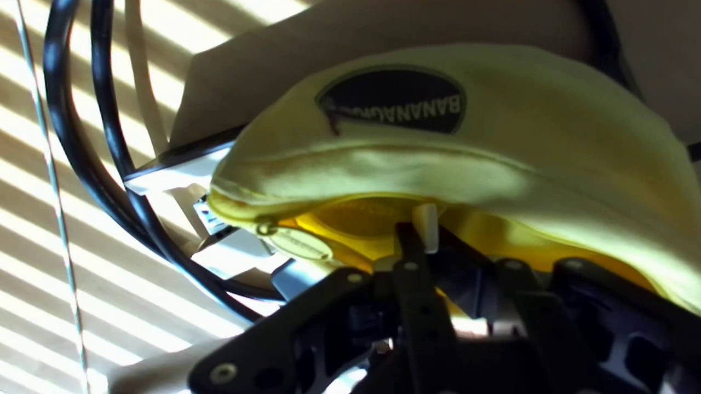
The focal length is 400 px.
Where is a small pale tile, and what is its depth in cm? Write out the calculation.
Location: (431, 227)
Opposite edges: (424, 203), (427, 253)
Size in the image = √((427 − 424)² + (253 − 203)²) = 50 px
Physical size ≈ 1.8 cm
Distance from the camera = focal length × physical size / size in the image = 400 × 1.8 / 50 = 14.4 cm
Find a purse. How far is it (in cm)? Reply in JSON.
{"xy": [493, 104], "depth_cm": 12.6}
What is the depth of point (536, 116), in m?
0.127
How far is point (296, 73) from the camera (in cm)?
18.2
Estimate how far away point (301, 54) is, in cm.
17.9
